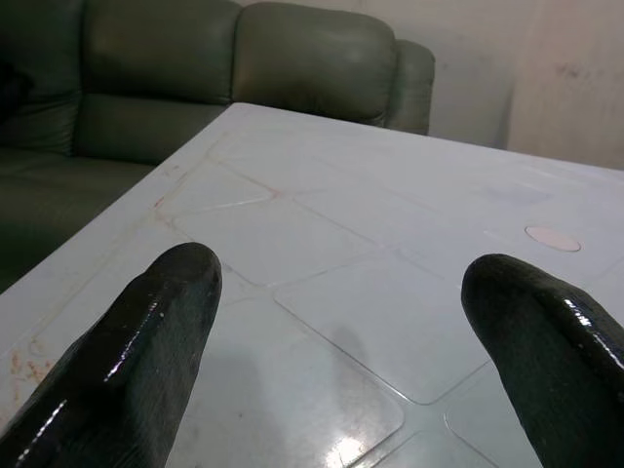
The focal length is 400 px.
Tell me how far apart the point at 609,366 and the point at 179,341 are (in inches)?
2.83

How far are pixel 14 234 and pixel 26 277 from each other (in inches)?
31.13

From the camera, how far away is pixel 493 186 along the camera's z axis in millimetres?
499

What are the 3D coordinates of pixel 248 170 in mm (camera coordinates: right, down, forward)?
(-69, -65, 414)

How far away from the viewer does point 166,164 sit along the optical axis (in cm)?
40.1

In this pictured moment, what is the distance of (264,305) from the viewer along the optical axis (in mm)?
224

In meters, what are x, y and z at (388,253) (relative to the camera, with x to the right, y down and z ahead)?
(0.056, 0.017, 0.298)

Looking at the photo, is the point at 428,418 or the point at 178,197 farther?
the point at 178,197

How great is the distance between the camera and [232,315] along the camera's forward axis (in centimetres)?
21.3

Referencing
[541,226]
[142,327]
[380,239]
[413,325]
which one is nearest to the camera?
[142,327]

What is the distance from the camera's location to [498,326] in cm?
8.7

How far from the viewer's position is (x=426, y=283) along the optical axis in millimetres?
269

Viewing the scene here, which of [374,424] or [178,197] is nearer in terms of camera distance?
[374,424]

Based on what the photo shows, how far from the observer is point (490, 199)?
44.9 centimetres

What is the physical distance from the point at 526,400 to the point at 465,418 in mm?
110

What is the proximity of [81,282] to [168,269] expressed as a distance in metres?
0.173

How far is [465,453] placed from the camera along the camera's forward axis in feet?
0.520

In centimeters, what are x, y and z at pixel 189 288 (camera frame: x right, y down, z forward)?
(-2.5, 1.1, 7.8)

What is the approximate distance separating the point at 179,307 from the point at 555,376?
0.069 metres

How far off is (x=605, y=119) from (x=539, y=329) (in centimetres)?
117.7

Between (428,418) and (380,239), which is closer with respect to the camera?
(428,418)

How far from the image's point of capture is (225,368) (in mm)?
181

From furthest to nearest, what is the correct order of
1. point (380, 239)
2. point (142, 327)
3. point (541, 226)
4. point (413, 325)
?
point (541, 226) → point (380, 239) → point (413, 325) → point (142, 327)
